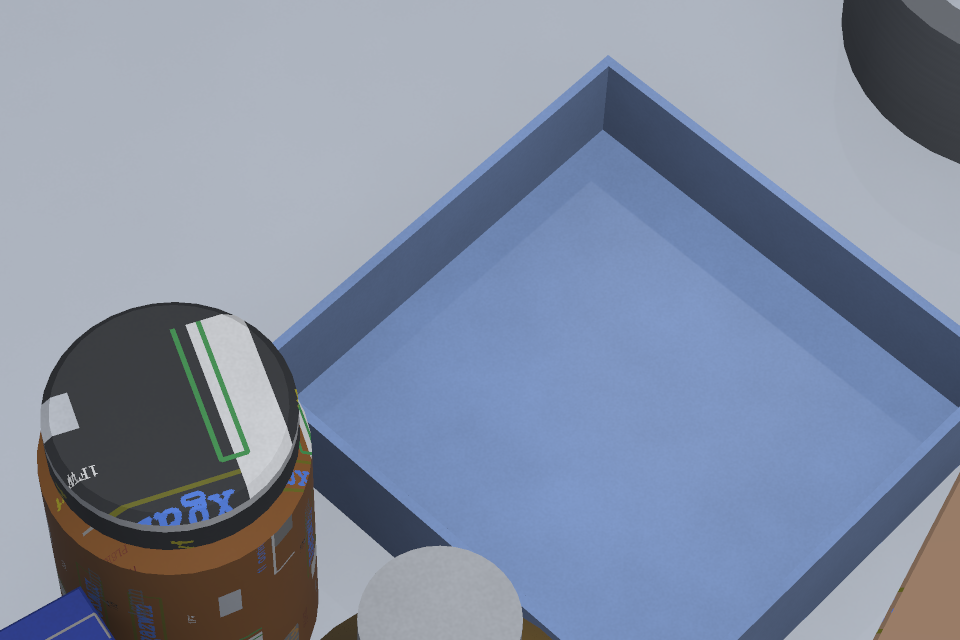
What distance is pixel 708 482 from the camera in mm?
798

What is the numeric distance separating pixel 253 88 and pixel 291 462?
0.188 m

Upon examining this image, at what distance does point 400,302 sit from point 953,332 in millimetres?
140

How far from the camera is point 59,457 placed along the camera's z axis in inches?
27.11

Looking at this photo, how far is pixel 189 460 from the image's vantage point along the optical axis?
0.689 meters

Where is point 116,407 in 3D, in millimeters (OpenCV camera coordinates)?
(-78, 19, 695)

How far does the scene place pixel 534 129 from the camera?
0.817 m

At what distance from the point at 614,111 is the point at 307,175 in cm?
8.2

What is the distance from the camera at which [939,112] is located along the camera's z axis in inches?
33.06

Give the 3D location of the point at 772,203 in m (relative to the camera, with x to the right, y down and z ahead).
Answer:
(0.073, -0.029, 0.812)

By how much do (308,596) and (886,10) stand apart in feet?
0.717

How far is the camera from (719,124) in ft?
2.814

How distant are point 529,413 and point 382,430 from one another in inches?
1.46

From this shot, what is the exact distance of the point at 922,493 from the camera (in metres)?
0.794

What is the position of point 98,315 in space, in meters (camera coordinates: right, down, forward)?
(-0.097, -0.001, 0.822)

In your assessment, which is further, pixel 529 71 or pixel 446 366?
pixel 529 71

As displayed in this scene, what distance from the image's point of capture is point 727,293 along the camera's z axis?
826mm

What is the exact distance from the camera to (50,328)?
0.820 metres

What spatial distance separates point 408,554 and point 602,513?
0.206 meters

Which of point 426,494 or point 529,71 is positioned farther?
point 529,71
